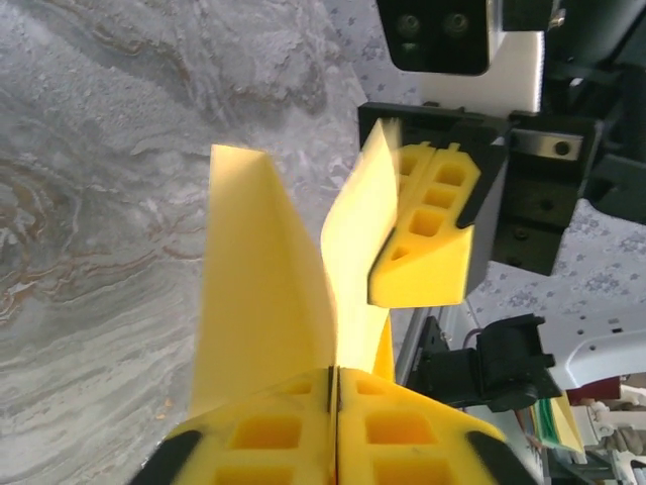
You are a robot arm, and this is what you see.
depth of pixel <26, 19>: 208 mm
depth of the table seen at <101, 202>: 213 mm
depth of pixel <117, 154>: 229 mm
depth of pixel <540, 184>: 165 mm
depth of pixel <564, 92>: 222 mm
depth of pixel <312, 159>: 424 mm
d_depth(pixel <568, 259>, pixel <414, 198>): 517 mm
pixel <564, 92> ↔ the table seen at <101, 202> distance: 264 mm
